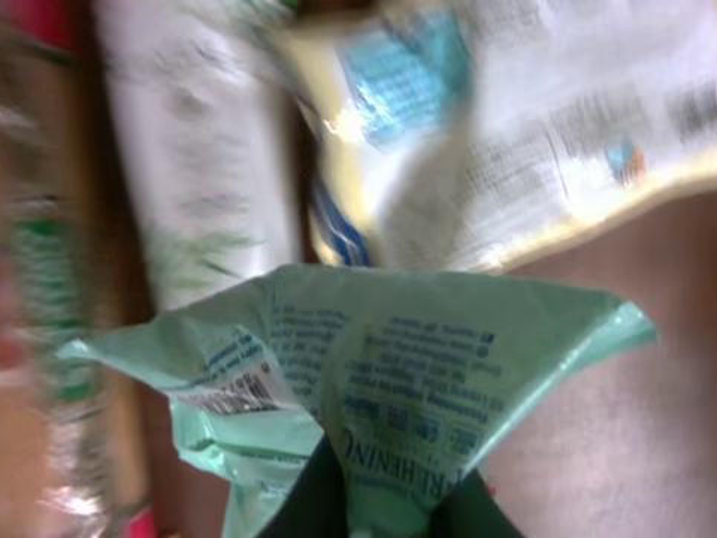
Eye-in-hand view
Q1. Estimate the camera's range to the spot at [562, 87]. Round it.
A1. Roughly 18 centimeters

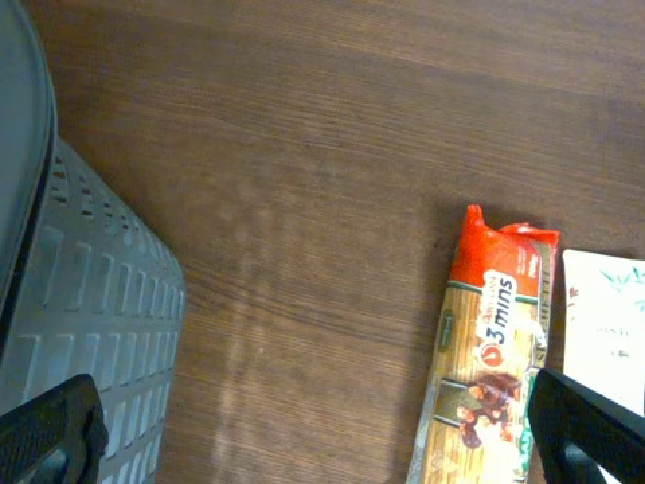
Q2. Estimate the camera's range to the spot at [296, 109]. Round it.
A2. Roughly 42 centimeters

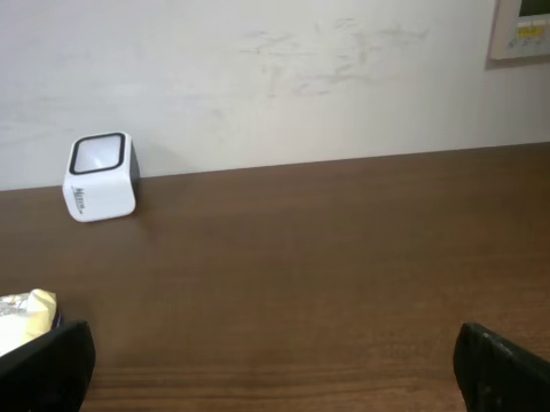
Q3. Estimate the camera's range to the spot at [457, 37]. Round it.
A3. Roughly 54 centimeters

